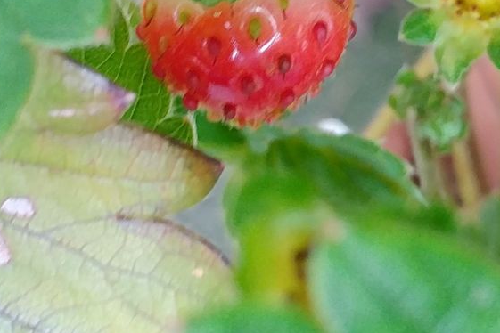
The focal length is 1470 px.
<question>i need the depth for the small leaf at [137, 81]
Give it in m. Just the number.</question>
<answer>0.134</answer>
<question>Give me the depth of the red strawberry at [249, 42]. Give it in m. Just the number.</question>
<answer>0.124</answer>
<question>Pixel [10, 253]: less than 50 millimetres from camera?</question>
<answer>no</answer>
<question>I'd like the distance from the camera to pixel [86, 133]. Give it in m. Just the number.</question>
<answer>0.122</answer>
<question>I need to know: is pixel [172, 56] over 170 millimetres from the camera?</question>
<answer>no</answer>
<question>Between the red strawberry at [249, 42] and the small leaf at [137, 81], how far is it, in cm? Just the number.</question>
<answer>1.4</answer>
